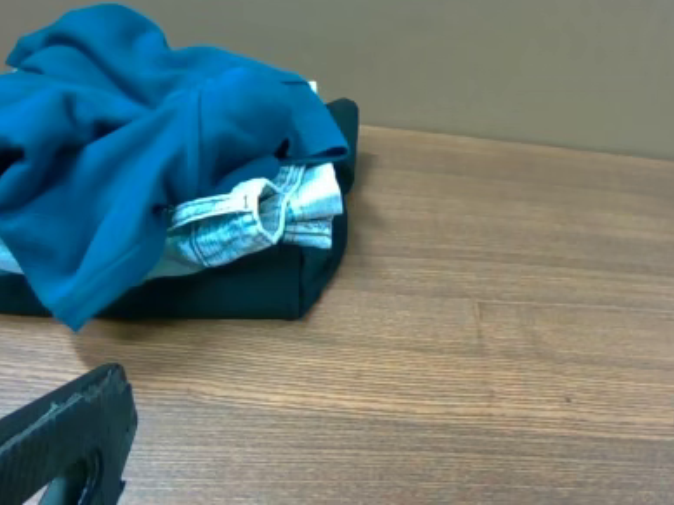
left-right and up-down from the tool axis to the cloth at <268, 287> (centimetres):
left: 8 / down: 12
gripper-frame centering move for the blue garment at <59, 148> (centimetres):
left: 18 / down: 3
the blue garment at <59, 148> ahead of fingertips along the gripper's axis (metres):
0.20
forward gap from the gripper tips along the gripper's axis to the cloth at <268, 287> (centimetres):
21
